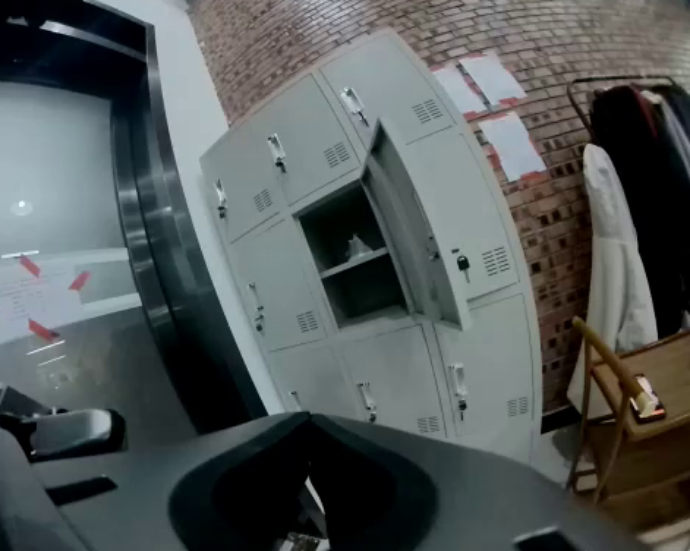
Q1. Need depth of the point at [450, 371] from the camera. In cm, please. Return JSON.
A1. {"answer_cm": 60.4}

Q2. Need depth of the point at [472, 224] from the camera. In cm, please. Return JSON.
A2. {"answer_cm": 56.6}

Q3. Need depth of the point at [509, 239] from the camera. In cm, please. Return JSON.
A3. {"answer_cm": 53.9}

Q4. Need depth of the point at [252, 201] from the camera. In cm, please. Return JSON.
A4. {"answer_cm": 76.1}

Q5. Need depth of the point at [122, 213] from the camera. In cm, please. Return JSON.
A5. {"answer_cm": 64.5}

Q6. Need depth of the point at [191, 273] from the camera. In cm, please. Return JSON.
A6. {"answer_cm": 65.3}

